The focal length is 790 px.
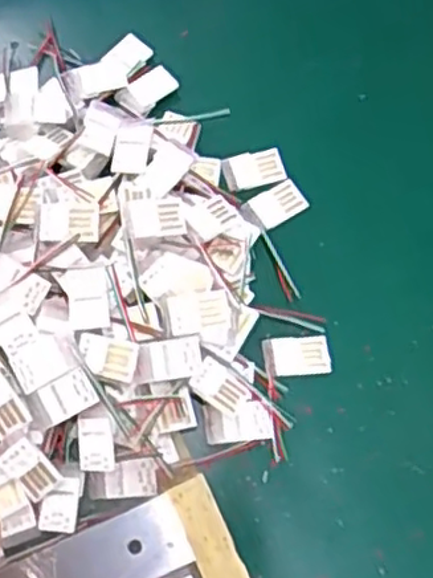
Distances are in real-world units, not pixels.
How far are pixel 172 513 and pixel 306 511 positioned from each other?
4.1 centimetres

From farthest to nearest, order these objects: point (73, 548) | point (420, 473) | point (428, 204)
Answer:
point (428, 204) → point (420, 473) → point (73, 548)

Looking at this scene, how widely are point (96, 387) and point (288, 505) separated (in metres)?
0.066

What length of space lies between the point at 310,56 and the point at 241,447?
0.139 meters

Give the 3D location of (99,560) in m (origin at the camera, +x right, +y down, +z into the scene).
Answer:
(-0.032, 0.074, 0.217)

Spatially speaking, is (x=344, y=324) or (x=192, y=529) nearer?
(x=192, y=529)

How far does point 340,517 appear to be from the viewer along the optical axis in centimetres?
23.5

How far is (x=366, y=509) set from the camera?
0.237 meters

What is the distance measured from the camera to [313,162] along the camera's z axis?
0.876 ft

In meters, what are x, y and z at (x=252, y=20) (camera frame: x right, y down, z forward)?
(0.013, -0.096, 0.281)

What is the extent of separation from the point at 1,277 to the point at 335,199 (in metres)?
0.112

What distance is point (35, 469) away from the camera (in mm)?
224

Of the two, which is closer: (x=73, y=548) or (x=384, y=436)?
(x=73, y=548)

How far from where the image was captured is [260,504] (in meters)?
0.235

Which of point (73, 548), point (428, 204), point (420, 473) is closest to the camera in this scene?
point (73, 548)

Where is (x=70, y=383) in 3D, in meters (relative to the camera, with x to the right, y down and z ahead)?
(-0.042, 0.027, 0.223)

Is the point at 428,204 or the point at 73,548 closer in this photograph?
the point at 73,548

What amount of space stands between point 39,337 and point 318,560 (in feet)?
0.337

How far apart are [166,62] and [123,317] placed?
0.097 meters

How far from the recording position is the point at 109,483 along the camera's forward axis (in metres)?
0.228

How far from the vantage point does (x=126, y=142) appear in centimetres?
25.5

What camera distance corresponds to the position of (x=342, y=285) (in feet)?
0.836

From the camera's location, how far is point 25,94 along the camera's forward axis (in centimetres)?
25.5
